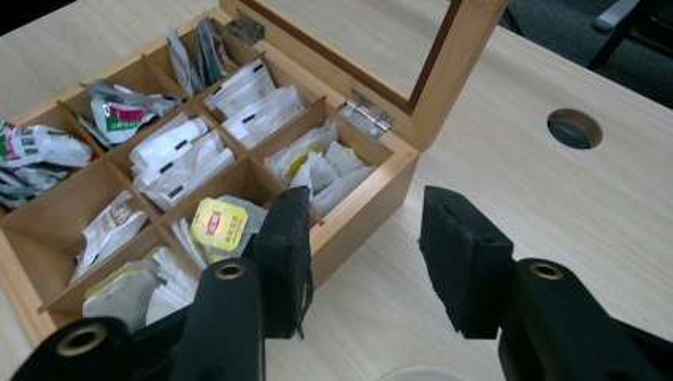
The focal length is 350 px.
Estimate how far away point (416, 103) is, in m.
0.21
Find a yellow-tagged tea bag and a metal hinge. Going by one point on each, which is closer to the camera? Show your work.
Yellow-tagged tea bag: at (221, 218), depth: about 21.6 cm
Metal hinge: at (367, 116), depth: about 24.0 cm
Depths: 21.6 < 24.0
Closer: yellow-tagged tea bag
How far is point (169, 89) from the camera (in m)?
0.27
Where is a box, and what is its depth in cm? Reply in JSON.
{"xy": [389, 123], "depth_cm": 23.3}
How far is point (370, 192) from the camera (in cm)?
21.1
